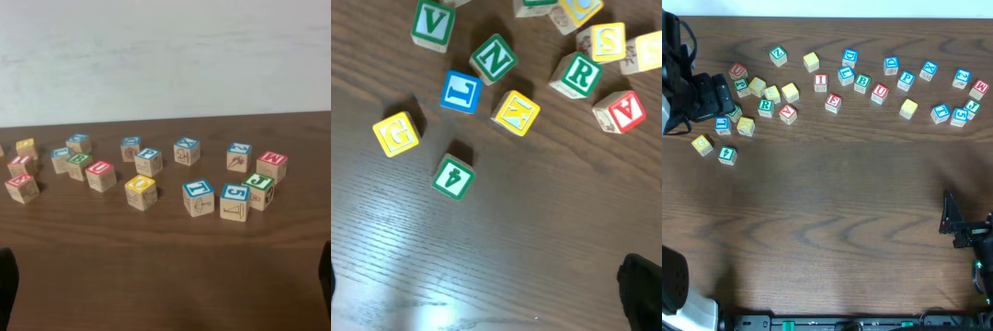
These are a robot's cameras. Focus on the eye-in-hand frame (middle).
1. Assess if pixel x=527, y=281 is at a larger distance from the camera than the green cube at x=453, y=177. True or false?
True.
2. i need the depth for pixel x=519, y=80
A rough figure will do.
About 29 centimetres.
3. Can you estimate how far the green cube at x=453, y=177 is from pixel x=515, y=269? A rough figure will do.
About 13 centimetres.
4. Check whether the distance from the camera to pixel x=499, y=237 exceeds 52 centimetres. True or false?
False.
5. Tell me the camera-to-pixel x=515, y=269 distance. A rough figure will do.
About 32 centimetres.
